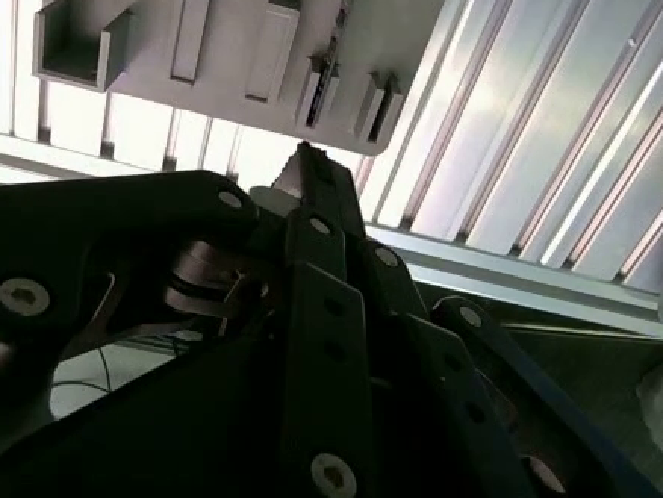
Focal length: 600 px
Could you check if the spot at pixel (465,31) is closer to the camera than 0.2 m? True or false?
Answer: False
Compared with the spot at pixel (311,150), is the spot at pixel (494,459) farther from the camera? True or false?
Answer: False
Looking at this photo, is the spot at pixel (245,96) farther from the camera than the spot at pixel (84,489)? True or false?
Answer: True
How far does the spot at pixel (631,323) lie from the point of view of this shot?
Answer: 0.458 m
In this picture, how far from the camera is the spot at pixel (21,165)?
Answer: 0.368 m
